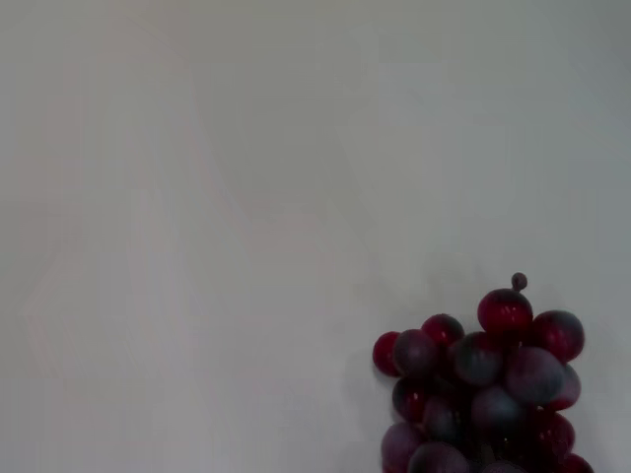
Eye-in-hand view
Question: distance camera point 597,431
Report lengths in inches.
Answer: approximately 10 inches

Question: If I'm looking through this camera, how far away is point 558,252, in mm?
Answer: approximately 285 millimeters

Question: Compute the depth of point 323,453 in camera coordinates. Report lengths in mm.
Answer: approximately 255 millimeters

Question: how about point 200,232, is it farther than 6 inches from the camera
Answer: yes

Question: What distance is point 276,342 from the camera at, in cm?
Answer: approximately 28 centimeters

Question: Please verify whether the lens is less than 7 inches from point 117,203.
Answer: no

